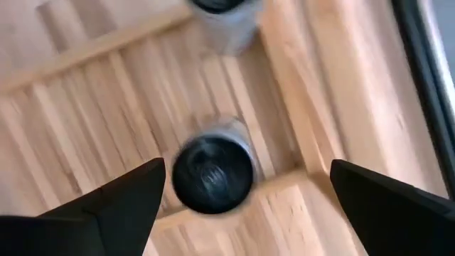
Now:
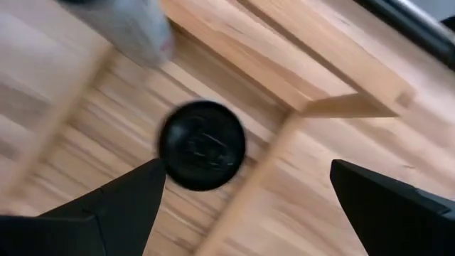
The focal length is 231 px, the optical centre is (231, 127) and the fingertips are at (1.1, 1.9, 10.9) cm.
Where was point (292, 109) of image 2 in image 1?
[303, 164]
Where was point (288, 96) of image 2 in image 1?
[307, 149]
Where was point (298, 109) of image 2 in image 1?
[307, 168]
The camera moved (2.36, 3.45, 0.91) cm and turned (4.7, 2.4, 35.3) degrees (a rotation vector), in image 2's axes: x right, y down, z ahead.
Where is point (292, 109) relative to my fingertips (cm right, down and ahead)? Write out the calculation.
Same point in image 1: (303, 164)
Lens distortion: small
With the camera's turn undone = (303, 164) rotated by (-4.7, -2.4, -35.3) degrees = (307, 136)
Parallax in y = 136 - 109 = 27 px
Pixels from centre = 136 - 127 = 9 px
Depth = (focal length * move down - pixels from centre * move ahead) / parallax = (231 * 3.45 - 9 * 0.91) / 27 = (796.95 - 8.19) / 27 = 788.76 / 27 = 29.2 cm
Right of the camera = (x - centre x) * depth / focal length = (292 - 231) * 29.2 / 231 = 7.7 cm
Down from the camera = (y - centre y) * depth / focal length = (109 - 127) * 29.2 / 231 = -2.3 cm
From the fingertips = (right, down, depth) - fingertips = (7.7, -2.3, 29.2) - (1.1, 1.9, 10.9) = (6.6, -4.2, 18.3) cm
Between the fingers? no
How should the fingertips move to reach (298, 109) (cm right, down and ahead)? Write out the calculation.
Same point in image 1: (307, 168)
Lens distortion: small
With the camera's turn undone = (307, 168) rotated by (-4.7, -2.4, -35.3) degrees = (313, 137)
Parallax in y = 137 - 109 = 28 px
Pixels from centre = 137 - 127 = 10 px
Depth = (focal length * move down - pixels from centre * move ahead) / parallax = (231 * 3.45 - 10 * 0.91) / 28 = (796.95 - 9.1) / 28 = 787.85 / 28 = 28.1 cm
Right of the camera = (x - centre x) * depth / focal length = (298 - 231) * 28.1 / 231 = 8.2 cm
Down from the camera = (y - centre y) * depth / focal length = (109 - 127) * 28.1 / 231 = -2.2 cm
From the fingertips = (right, down, depth) - fingertips = (8.2, -2.2, 28.1) - (1.1, 1.9, 10.9) = (7.1, -4.1, 17.2) cm
Between the fingers? no
